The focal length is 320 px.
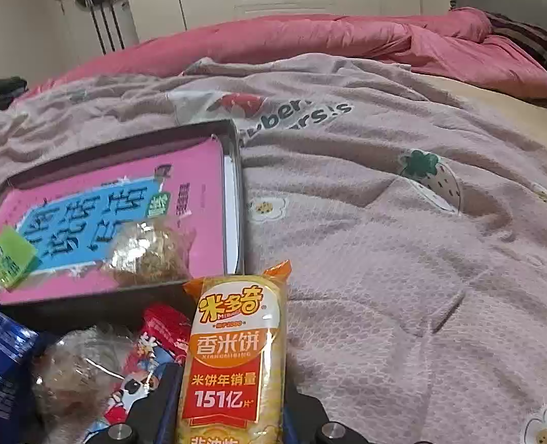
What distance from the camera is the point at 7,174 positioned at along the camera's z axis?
363 millimetres

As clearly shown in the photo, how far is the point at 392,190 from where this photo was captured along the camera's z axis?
24.6 centimetres

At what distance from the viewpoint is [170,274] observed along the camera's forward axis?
0.532ft

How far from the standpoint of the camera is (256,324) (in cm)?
10.3

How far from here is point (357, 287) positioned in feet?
0.53

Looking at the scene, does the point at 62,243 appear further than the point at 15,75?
No

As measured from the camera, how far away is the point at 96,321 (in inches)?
6.00

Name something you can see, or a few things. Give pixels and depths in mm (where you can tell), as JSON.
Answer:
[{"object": "strawberry-print quilt", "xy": [436, 266], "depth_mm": 173}, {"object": "pink duvet", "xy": [334, 41], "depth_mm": 705}, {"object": "orange rice cracker pack", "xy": [232, 383], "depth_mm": 88}, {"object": "clear bag", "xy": [78, 368]}]

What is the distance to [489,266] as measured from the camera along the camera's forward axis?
17.2cm

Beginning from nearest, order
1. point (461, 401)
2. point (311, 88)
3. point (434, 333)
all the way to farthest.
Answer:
point (461, 401) < point (434, 333) < point (311, 88)

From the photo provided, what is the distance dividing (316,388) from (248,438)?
0.04 metres

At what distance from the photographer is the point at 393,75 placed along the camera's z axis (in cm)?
45.4

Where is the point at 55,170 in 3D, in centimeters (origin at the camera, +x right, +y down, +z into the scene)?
(-26.0, -7.9, 31.6)

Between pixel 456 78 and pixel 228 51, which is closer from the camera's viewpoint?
pixel 228 51

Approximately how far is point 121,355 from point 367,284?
0.13 metres

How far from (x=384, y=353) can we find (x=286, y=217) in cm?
12.9

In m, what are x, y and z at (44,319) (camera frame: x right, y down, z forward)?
(-0.138, 0.053, 0.146)

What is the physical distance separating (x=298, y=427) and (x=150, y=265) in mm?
123
